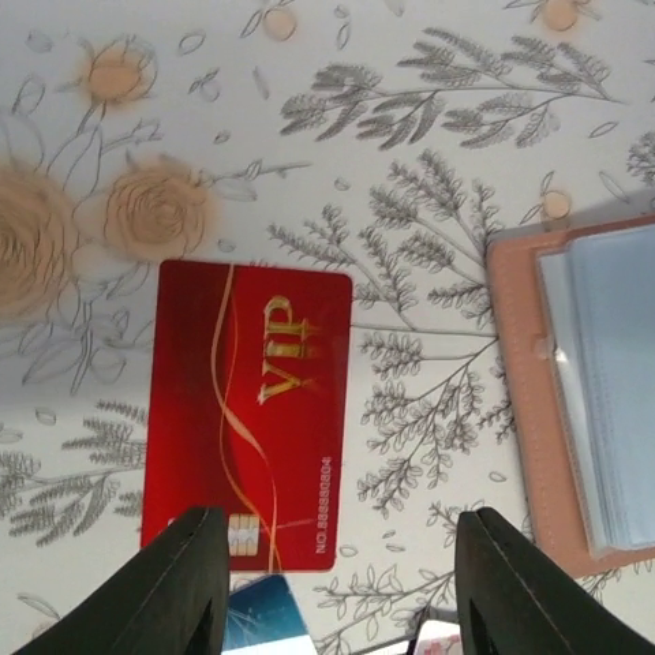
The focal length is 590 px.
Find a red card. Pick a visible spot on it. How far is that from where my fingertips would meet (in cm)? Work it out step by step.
Where the fingertips would meet: at (345, 539), depth ≈ 9.5 cm
Red card: at (253, 321), depth ≈ 16.5 cm
Forward = object depth - fingertip depth = 16.5 - 9.5 = 7.0 cm
Right of the fingertips ≈ -2.4 cm
Down from the fingertips ≈ -3.6 cm
Straight-line distance = √(forward² + right² + down²) = √(7.0² + (-2.4)² + (-3.6)²) = 8.2 cm
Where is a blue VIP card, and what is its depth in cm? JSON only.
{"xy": [265, 621], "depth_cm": 16.5}
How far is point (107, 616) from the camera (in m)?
0.062
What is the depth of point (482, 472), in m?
0.178
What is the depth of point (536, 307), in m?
0.180
